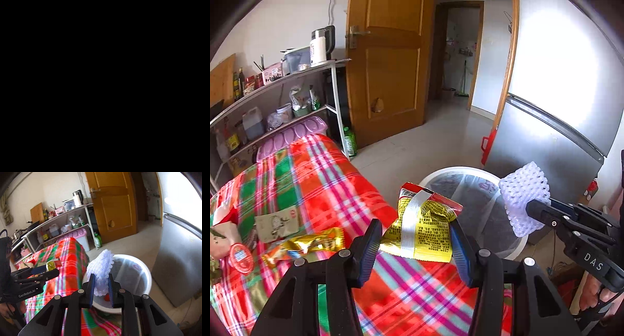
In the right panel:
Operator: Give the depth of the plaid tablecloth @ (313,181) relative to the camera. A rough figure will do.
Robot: about 242 millimetres
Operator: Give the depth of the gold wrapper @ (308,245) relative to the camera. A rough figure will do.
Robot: about 139 millimetres
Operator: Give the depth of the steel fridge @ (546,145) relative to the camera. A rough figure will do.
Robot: about 427 millimetres
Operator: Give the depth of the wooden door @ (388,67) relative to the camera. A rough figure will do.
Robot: about 972 millimetres
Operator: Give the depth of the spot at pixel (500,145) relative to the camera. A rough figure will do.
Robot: about 596 millimetres
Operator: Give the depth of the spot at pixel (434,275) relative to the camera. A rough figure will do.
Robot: about 152 millimetres
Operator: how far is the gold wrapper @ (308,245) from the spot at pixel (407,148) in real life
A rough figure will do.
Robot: about 1191 millimetres
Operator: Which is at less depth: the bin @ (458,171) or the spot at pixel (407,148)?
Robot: the bin @ (458,171)
